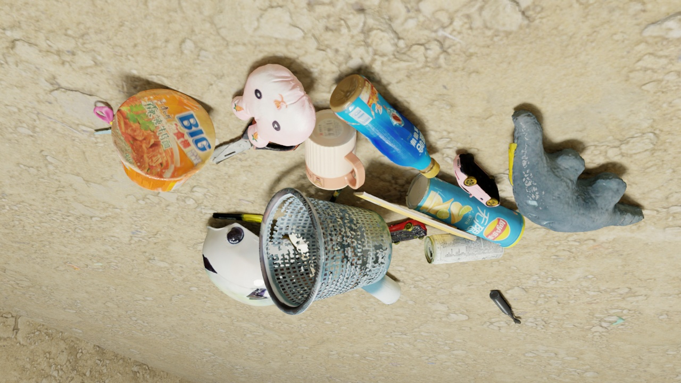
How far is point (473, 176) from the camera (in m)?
0.786
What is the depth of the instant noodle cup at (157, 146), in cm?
78.6
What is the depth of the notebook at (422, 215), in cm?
87.7
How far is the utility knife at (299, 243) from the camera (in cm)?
114.5
